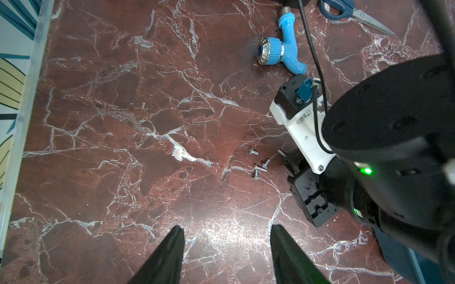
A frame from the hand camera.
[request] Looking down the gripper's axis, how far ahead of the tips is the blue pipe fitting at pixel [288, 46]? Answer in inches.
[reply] 9.4 in.
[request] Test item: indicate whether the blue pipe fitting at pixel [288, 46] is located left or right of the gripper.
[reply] Right.
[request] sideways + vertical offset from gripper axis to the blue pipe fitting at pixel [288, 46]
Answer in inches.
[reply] Right 4.0 in; up 4.0 in.
